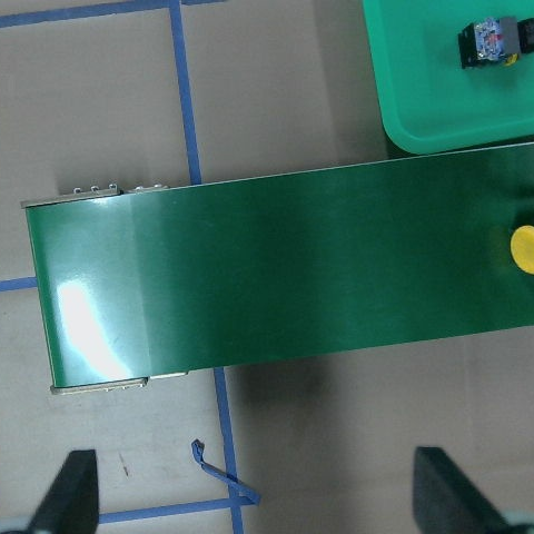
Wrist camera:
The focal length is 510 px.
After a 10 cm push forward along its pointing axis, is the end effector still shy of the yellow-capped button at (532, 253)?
yes
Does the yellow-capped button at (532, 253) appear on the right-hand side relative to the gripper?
yes
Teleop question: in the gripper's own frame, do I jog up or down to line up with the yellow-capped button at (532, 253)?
up
